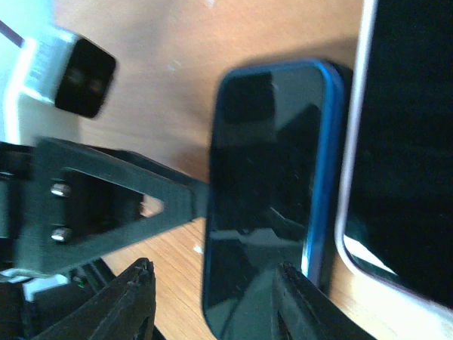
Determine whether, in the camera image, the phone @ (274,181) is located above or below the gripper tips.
Above
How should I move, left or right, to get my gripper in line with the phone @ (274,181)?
Right
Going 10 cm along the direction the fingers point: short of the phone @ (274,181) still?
Nope
